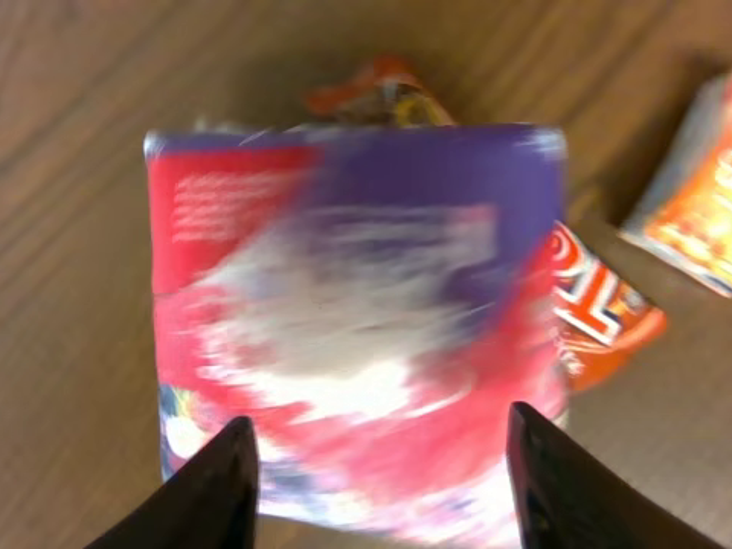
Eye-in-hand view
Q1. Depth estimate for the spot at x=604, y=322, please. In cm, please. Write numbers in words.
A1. twenty centimetres

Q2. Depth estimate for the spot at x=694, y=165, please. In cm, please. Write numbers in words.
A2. nineteen centimetres

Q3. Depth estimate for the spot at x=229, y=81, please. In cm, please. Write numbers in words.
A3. twenty-five centimetres

